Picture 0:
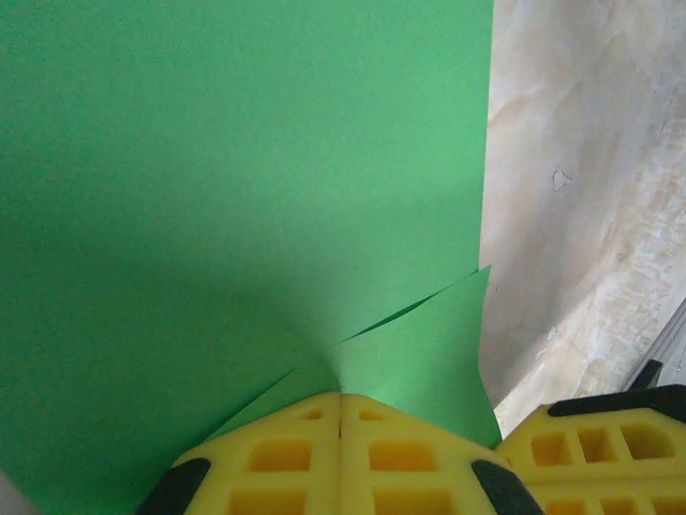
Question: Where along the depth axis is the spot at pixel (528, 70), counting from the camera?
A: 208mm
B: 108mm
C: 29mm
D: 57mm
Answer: B

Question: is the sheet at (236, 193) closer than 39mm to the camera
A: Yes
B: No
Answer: B

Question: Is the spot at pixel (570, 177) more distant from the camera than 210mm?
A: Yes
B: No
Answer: B

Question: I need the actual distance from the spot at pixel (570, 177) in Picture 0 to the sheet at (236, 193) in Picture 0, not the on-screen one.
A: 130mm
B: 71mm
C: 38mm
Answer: A

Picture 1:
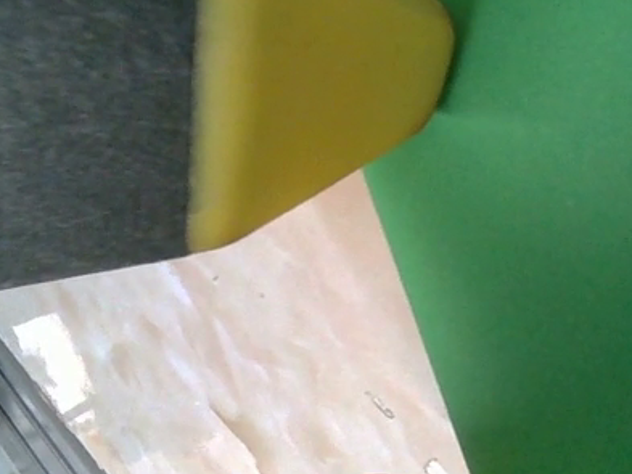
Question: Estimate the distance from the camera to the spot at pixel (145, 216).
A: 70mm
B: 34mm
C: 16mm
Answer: A

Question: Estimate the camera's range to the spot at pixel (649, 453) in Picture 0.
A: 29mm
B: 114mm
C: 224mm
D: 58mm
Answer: B

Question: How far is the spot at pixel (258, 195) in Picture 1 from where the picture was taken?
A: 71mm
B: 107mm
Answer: A

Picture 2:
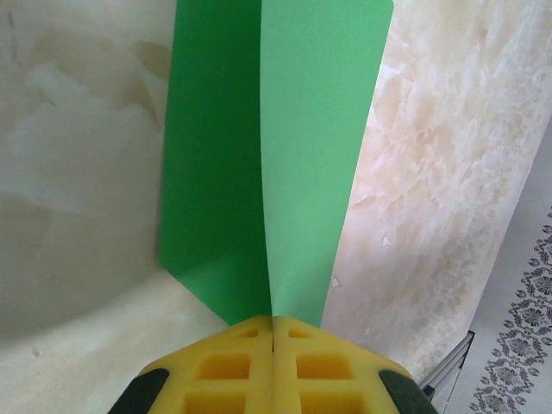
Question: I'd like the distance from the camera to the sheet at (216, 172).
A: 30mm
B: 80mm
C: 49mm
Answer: B

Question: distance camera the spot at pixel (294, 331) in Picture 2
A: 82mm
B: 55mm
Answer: A

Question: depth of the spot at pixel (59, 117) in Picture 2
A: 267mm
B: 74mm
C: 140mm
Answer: B

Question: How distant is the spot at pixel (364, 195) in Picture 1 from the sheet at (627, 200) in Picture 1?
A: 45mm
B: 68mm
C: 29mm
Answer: A

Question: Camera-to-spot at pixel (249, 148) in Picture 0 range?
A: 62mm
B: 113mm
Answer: A

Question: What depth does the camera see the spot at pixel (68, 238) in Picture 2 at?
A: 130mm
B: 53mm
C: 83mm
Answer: C

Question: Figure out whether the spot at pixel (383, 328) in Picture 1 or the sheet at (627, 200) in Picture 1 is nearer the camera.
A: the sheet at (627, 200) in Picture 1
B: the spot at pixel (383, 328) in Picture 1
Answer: A

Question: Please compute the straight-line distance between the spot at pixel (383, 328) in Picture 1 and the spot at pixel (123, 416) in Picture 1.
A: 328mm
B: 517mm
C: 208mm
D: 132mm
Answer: D

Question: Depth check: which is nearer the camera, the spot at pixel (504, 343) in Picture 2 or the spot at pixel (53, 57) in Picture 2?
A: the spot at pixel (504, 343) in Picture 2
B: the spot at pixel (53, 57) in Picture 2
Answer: B

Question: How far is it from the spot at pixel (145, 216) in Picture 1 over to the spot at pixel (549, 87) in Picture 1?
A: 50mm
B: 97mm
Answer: A

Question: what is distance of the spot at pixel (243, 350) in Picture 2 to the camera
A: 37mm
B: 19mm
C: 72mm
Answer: C

